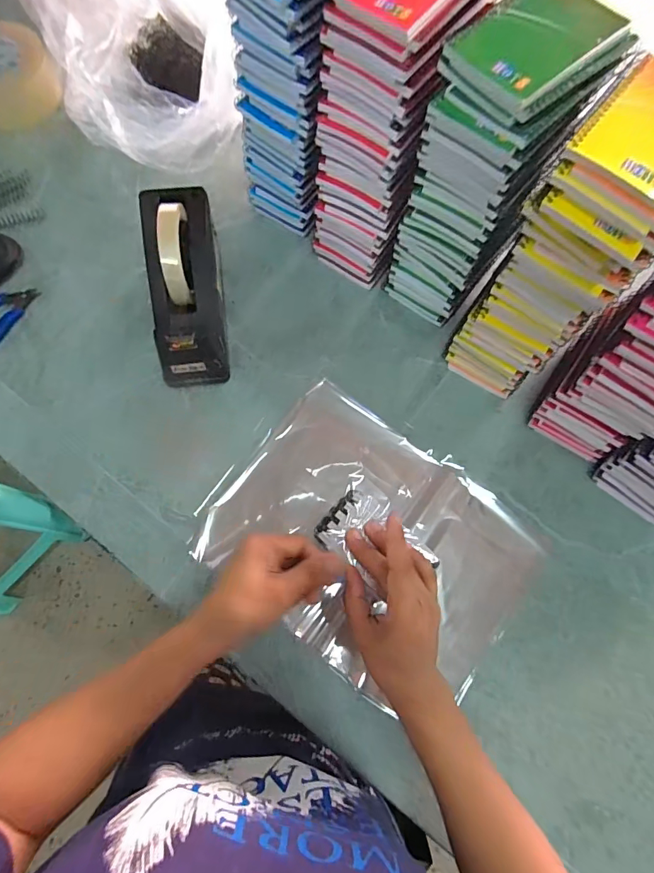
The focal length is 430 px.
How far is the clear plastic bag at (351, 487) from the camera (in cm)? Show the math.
Edge pixels: (222, 477), (473, 680)
Physical size ≈ 36.2 cm
Apparent size = √((473 − 222)² + (680 − 477)²) = 323 px
Distance from the camera = focal length × physical size / apparent size = 430 × 36.2 / 323 = 48.2 cm
